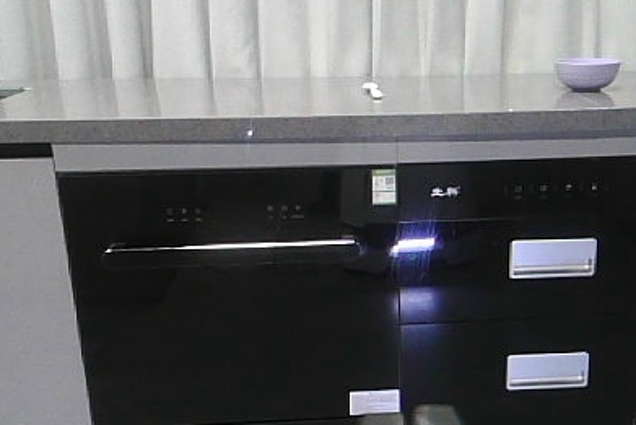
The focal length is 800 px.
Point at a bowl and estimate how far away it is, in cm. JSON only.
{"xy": [586, 74], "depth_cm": 159.4}
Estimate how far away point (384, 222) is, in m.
1.458
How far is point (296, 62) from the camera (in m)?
1.982
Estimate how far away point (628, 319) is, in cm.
156.6
